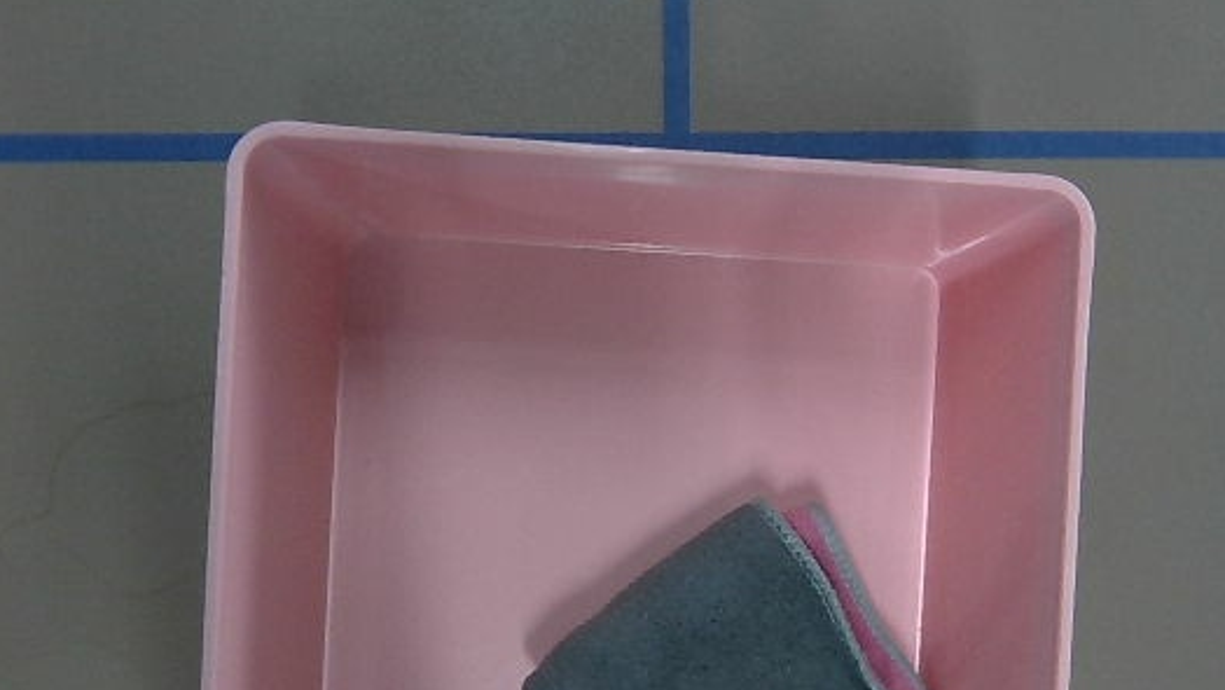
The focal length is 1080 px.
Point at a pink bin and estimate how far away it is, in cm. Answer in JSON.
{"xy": [277, 597], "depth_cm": 34.8}
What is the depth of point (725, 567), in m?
0.384
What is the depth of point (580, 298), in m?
0.403
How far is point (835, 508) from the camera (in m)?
0.411
